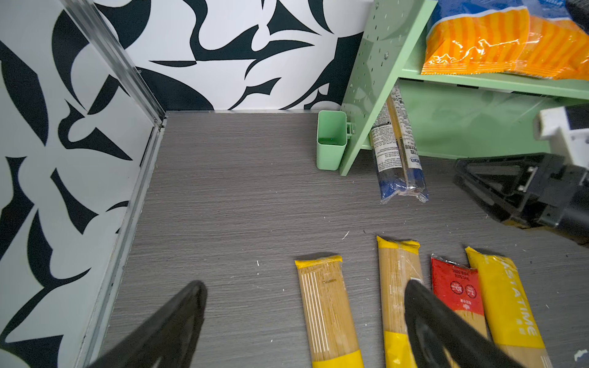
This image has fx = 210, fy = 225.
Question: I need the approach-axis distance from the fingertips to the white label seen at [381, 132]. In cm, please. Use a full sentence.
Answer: Only counting the approach direction, the white label seen at [381, 132] is forward of the fingertip plane by 30.7 cm.

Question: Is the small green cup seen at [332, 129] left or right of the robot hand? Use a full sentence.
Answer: The lateral correction needed for the small green cup seen at [332, 129] is to the right.

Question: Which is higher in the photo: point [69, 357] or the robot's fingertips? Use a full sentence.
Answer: In the photo, the robot's fingertips appear higher than point [69, 357].

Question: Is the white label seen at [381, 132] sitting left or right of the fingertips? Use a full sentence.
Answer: To center on the white label seen at [381, 132], the arm must translate right.

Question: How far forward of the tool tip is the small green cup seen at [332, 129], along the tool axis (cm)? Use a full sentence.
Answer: The gripper's remaining advance to be level with the small green cup seen at [332, 129] is 43.4 cm.

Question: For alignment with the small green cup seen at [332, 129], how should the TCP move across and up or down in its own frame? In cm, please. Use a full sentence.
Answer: In the tool frame, pointing the fingers straight at the small green cup seen at [332, 129] calls for a shift of 8.0 cm to the right and 4.2 cm down.

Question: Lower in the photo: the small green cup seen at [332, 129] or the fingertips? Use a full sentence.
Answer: In the photo, the fingertips appear lower than the small green cup seen at [332, 129].

